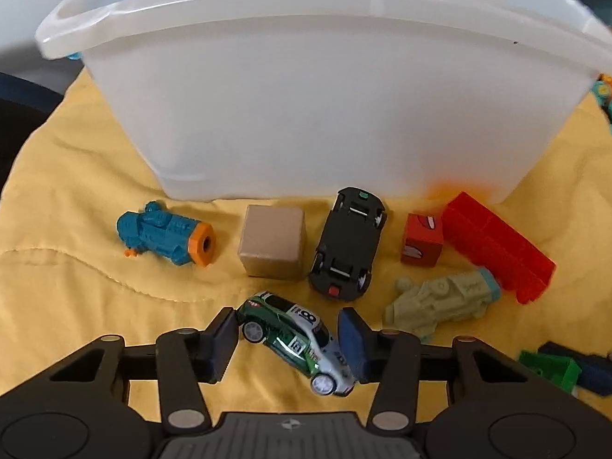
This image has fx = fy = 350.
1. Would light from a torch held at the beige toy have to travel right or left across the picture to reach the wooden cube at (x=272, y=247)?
left
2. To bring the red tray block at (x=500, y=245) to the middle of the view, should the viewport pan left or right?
right
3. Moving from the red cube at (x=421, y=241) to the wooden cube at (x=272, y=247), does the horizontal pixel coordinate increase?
no
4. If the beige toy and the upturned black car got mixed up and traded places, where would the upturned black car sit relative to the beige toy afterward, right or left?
right
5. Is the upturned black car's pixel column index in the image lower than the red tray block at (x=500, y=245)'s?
yes
